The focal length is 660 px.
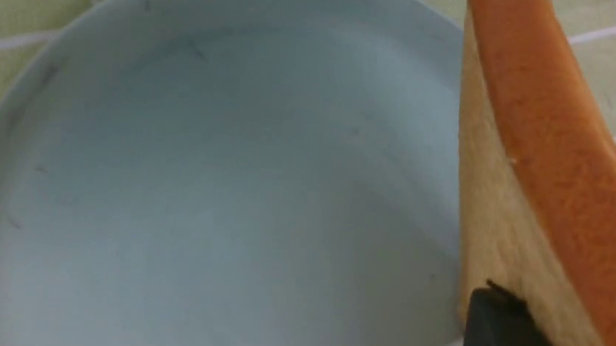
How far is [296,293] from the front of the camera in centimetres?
19.6

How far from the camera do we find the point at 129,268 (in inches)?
7.04

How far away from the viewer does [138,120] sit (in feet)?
0.612

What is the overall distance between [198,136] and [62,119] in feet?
0.124

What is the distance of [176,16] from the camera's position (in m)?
0.190

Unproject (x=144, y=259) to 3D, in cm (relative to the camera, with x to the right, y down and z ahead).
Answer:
(-4.5, 2.4, 18.1)

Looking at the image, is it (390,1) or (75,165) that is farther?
(390,1)

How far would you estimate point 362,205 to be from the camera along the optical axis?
0.210 metres

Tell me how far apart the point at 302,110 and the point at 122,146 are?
57 mm

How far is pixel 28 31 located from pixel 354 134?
0.330ft

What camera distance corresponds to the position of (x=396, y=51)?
216 millimetres

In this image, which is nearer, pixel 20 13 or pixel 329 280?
pixel 20 13

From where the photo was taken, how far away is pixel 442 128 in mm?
222

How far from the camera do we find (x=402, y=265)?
211 mm

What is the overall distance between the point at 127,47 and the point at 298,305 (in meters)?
0.090

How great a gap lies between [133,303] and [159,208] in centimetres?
2.7

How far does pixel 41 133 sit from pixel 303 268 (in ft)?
0.274

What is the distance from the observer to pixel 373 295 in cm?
20.6

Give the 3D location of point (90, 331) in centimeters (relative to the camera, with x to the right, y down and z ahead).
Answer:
(-5.7, 4.1, 17.2)

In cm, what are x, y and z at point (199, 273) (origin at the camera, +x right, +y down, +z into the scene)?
(-3.1, 2.8, 18.6)

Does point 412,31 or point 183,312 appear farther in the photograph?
point 412,31
